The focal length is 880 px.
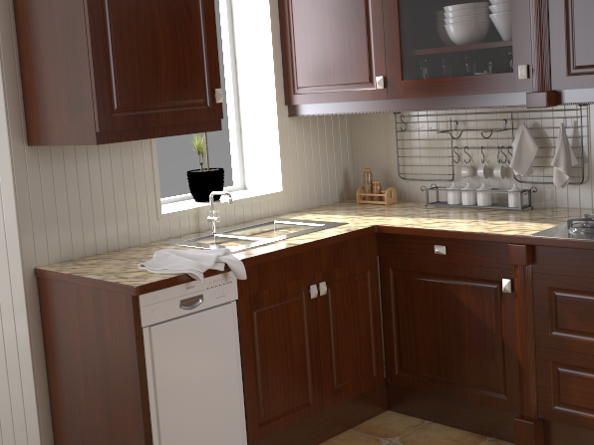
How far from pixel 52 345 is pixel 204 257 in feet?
2.21

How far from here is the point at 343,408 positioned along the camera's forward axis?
3.59 meters

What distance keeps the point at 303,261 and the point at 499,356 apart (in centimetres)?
81

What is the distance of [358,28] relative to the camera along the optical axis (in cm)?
371

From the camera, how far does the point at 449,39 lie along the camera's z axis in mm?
3426

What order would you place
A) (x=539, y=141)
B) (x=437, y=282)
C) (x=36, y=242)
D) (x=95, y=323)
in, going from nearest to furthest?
1. (x=95, y=323)
2. (x=36, y=242)
3. (x=437, y=282)
4. (x=539, y=141)

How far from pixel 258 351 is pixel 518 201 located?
4.26 ft

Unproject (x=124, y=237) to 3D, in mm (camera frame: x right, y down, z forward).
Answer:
(-682, 59, 3439)

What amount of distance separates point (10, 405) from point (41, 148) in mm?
958

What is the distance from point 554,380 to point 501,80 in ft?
3.62

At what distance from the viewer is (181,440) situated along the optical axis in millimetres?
2938

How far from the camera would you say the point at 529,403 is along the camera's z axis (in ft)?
10.8

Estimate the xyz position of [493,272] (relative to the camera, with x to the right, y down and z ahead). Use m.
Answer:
(0.72, 0.18, 3.32)

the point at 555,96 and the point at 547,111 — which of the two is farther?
the point at 547,111

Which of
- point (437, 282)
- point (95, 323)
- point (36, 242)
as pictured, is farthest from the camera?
point (437, 282)

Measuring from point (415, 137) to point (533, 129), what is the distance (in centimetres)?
60

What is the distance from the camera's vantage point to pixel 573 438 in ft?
10.6

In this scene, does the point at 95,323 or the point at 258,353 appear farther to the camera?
the point at 258,353

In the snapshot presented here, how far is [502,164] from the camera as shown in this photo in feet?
12.7

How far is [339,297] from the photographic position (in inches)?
138

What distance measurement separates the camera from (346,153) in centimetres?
440

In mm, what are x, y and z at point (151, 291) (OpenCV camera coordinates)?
(-461, 218, 2780)

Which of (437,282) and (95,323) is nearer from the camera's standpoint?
(95,323)
